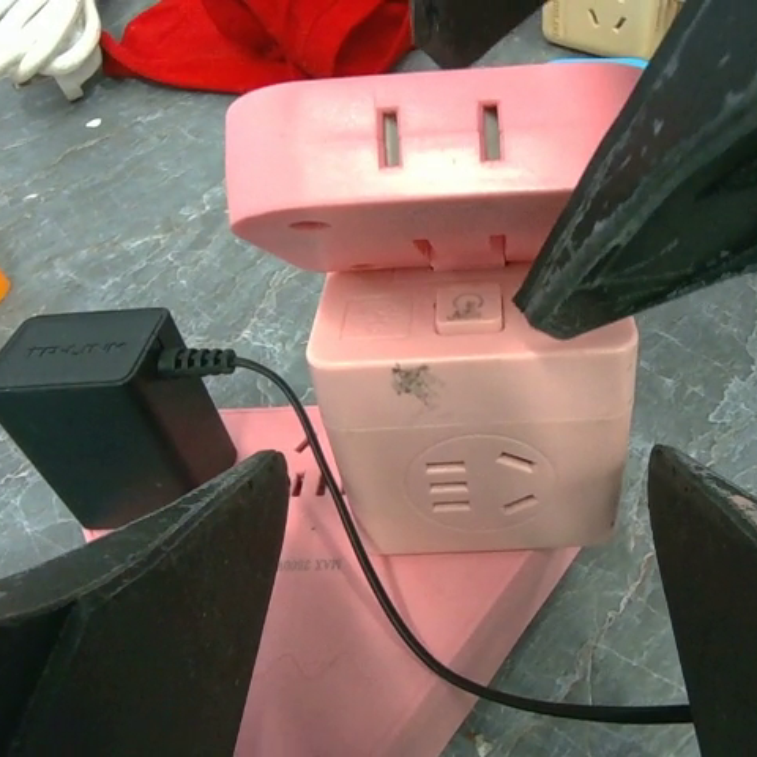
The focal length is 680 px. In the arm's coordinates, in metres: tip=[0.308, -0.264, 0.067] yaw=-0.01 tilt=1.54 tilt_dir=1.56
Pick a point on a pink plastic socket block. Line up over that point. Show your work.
Pink plastic socket block: at (402, 174)
Spot straight below the gripper: (467, 465)
Gap right in the image ≈ -0.001 m
Gap up in the image ≈ -0.005 m, ignoring height (the point only appears above the landing spot because of the viewpoint)
Image right, in the arm's axes = (cos(yaw), sin(yaw)) = (cos(-0.01), sin(-0.01)) = (1.000, -0.010)
Image up, in the arm's axes = (-sin(yaw), cos(yaw)) = (0.010, 1.000)
Move = gap right * image right + gap up * image up = -0.001 * (1.000, -0.010) + (-0.005) * (0.010, 1.000) = (-0.001, -0.005) m
Goal = tip + move = (0.308, -0.264) + (-0.001, -0.005) = (0.307, -0.269) m
Length of the move = sqrt((-0.001)^2 + (-0.005)^2) = 0.005 m
Lined up before the move (within 0.02 m)? 0.005 < 0.02, so yes
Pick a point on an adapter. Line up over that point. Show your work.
Adapter: at (119, 434)
Spot straight below the gripper: (467, 465)
Gap right in the image ≈ -0.073 m
Gap up in the image ≈ 0.003 m
Image right, in the arm's axes = (cos(yaw), sin(yaw)) = (cos(-0.01), sin(-0.01)) = (1.000, -0.010)
Image up, in the arm's axes = (-sin(yaw), cos(yaw)) = (0.010, 1.000)
Move = gap right * image right + gap up * image up = -0.073 * (1.000, -0.010) + 0.003 * (0.010, 1.000) = (-0.073, 0.004) m
Goal = tip + move = (0.308, -0.264) + (-0.073, 0.004) = (0.235, -0.260) m
Length of the move = sqrt((-0.073)^2 + 0.004^2) = 0.073 m
Lined up before the move (within 0.02 m)? 0.073 >= 0.02, so no
